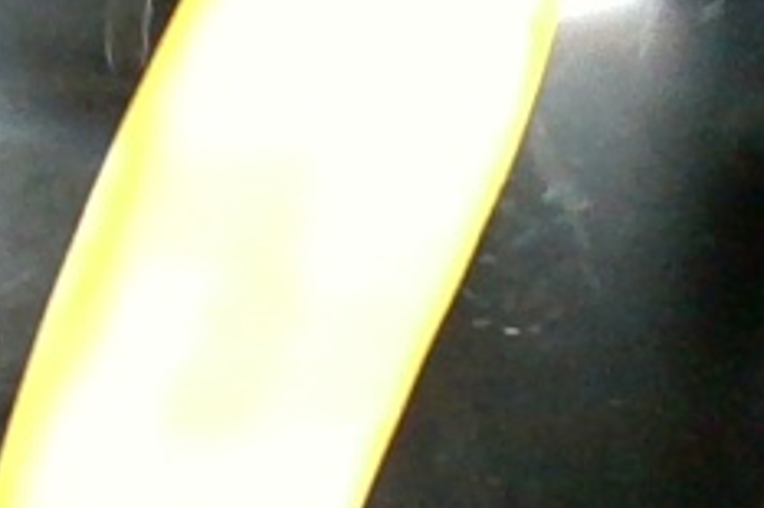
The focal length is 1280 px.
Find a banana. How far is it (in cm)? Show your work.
Position in the image: (224, 408)
Edges: (26, 363), (377, 470)
Size in the image = √((377 - 26)² + (470 - 363)²) = 367 px
Real size ≈ 3.5 cm
Depth = focal length × real size / size in the image = 1280 × 3.5 / 367 = 12.2 cm
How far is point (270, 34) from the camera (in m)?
0.11
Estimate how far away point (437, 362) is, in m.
0.18
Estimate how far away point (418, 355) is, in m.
0.12
